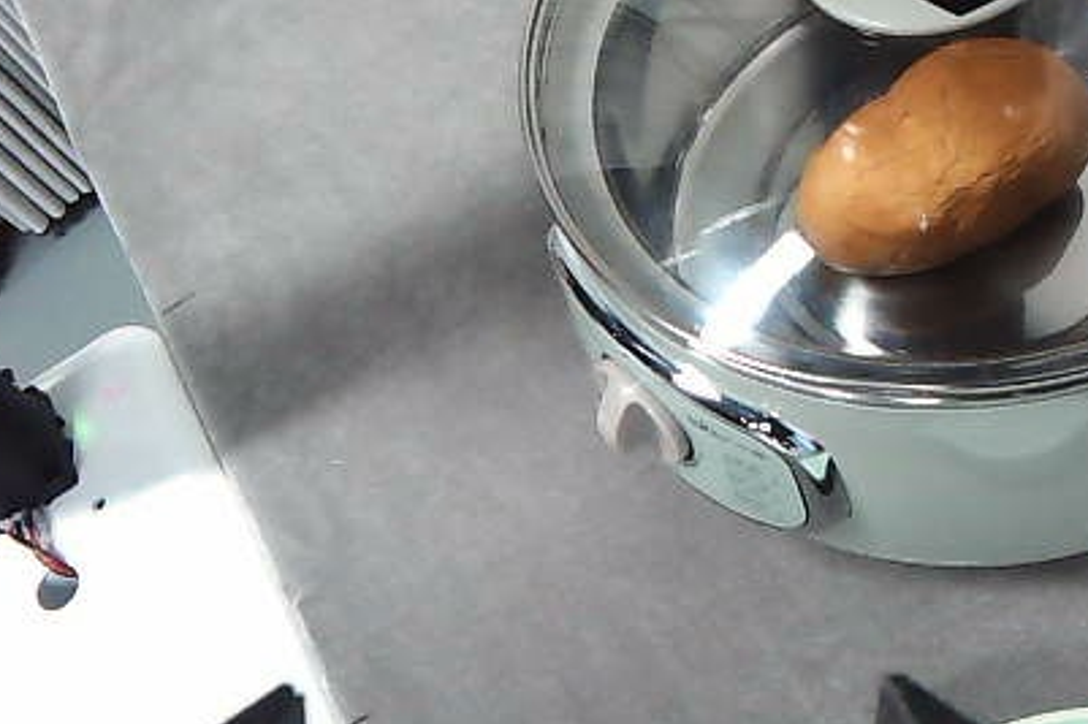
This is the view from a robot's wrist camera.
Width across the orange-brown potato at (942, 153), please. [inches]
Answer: It's about 2.3 inches across.
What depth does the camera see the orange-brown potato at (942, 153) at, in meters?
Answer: The depth is 0.360 meters.
